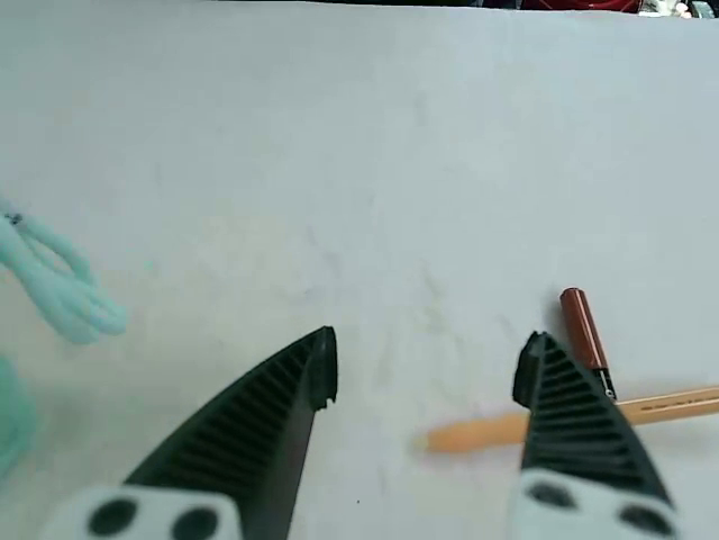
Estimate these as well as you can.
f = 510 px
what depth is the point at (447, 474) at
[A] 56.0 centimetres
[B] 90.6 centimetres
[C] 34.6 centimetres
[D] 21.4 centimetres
D
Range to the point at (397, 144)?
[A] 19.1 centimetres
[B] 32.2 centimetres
B
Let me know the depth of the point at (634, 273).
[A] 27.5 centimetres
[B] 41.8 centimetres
A
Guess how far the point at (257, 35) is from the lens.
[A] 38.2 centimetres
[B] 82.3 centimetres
A
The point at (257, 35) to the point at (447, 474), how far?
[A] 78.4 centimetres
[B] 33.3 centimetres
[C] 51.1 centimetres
B
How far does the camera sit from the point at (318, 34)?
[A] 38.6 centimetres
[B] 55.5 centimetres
A
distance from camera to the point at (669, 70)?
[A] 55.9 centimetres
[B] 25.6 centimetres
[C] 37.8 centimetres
C
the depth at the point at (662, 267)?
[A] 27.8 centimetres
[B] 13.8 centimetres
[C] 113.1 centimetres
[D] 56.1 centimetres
A
